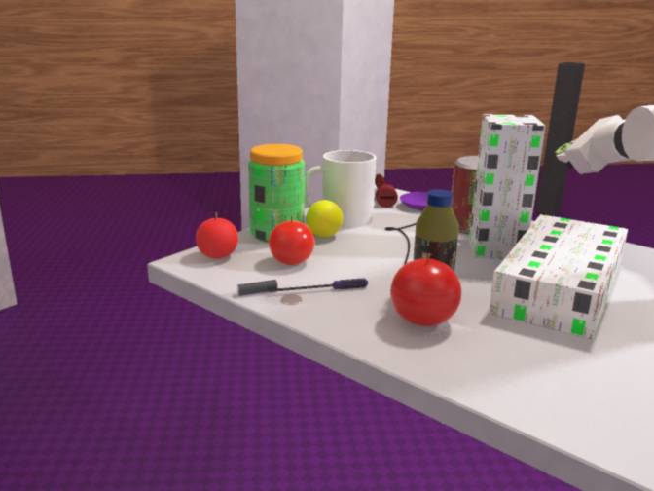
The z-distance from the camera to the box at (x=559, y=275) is 28.8 in.
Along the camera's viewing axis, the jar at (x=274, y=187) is 36.1 in out.
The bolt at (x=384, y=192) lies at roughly 43.7 in from the camera.
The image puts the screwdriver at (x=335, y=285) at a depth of 31.6 in.
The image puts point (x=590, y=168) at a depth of 40.9 in.
